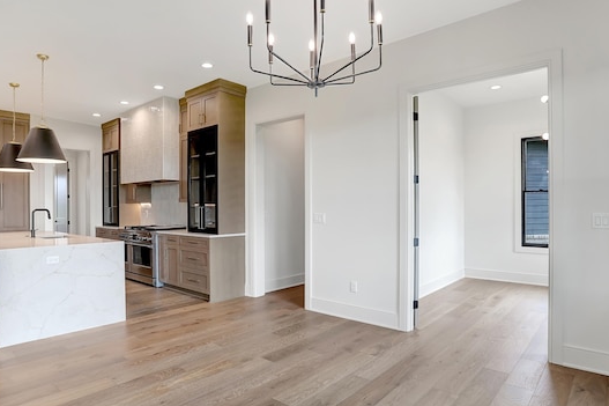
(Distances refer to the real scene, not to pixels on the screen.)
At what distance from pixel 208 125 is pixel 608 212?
4230 millimetres

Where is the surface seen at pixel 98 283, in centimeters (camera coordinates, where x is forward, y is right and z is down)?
(384, -211, 83)

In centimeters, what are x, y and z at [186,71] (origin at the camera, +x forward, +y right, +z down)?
(457, -143, -159)

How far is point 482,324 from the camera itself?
4082mm

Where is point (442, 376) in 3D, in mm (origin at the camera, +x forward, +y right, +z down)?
(2830, 974, 1235)

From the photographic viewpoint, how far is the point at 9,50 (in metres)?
3.74

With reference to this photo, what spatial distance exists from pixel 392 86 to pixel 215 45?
1.81 m

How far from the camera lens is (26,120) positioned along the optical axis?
6333 mm

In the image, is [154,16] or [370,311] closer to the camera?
[154,16]

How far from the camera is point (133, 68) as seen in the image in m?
4.42

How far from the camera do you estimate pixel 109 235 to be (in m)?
6.53

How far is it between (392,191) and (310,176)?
1039 mm

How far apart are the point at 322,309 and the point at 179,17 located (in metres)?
3.28

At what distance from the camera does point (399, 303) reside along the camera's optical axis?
151 inches

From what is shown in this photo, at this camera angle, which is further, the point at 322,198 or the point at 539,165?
the point at 539,165

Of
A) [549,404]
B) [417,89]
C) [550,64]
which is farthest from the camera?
[417,89]

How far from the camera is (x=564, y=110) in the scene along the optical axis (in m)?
3.00

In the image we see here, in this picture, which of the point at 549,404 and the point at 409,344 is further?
the point at 409,344

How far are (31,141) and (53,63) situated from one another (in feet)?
3.27

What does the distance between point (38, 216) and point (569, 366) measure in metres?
7.57

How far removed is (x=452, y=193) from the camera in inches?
247

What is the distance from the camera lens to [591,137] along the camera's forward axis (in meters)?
2.91

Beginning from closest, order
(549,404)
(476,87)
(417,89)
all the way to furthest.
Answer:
1. (549,404)
2. (417,89)
3. (476,87)
